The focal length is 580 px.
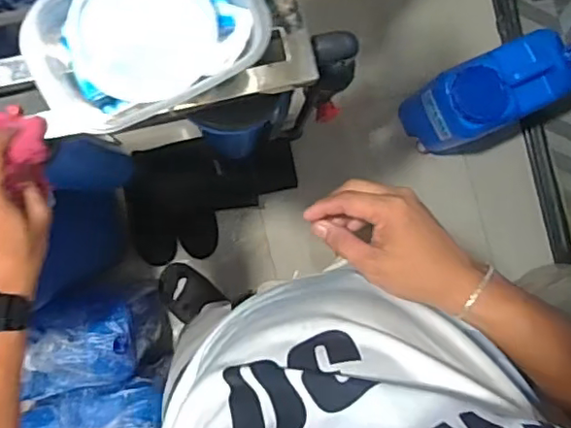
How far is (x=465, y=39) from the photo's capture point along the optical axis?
5.331ft

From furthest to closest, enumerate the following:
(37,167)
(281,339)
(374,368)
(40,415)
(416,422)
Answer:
(40,415)
(37,167)
(281,339)
(374,368)
(416,422)

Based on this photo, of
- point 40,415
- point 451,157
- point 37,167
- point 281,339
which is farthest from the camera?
point 451,157

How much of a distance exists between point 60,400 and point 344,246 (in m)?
0.92

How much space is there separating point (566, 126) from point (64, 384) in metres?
1.47

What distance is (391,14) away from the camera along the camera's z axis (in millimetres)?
1689

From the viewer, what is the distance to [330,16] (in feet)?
5.98

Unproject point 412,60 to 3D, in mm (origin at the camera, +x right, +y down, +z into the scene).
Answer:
(379, -458, 1687)

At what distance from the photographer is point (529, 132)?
1652 mm

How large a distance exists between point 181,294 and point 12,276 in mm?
1044

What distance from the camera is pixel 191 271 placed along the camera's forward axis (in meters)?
1.54

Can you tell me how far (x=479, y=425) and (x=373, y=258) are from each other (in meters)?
0.20

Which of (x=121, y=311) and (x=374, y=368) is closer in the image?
(x=374, y=368)

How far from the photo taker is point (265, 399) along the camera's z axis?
1.391 feet

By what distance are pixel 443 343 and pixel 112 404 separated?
0.90 meters

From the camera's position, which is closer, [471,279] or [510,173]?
[471,279]

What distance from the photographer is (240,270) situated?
160.0 cm

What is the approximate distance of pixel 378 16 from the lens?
172.0 centimetres

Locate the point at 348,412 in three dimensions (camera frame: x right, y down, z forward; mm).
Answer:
(39, 122, 374)

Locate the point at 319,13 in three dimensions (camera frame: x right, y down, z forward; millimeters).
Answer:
(114, -659, 1847)

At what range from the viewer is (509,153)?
165.5 cm

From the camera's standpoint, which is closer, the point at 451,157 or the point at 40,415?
the point at 40,415

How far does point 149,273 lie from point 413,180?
0.77 m
